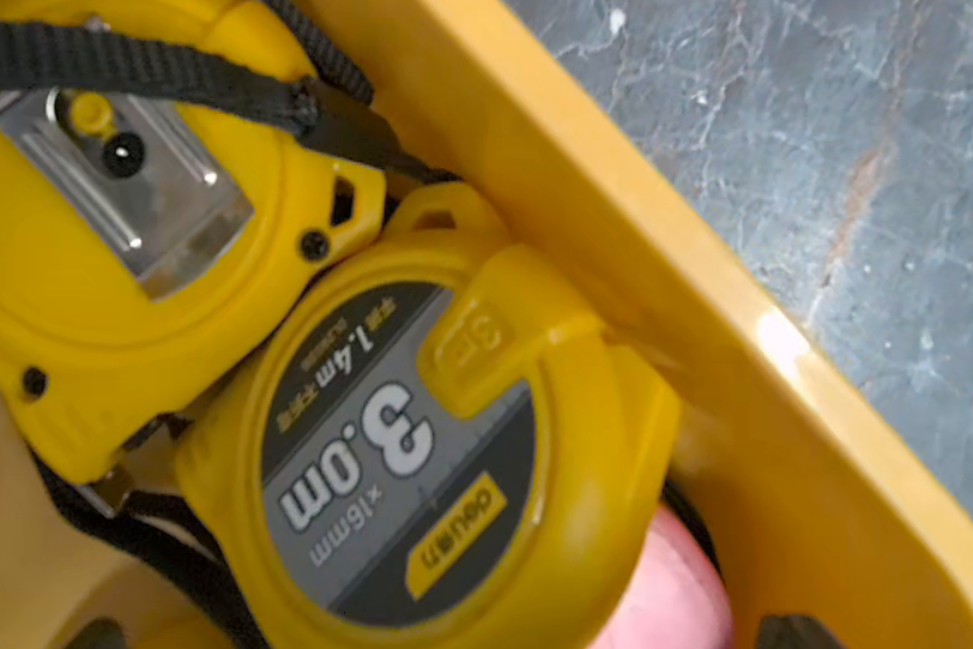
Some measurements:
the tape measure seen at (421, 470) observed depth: 99mm.
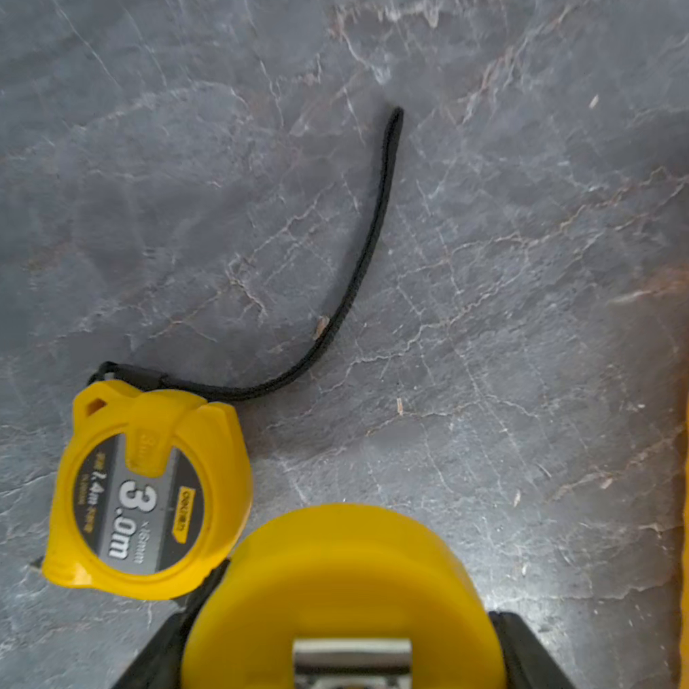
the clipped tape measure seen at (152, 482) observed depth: 134mm.
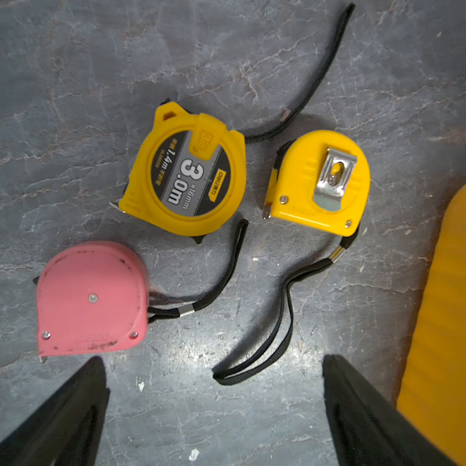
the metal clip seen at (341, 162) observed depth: 149mm.
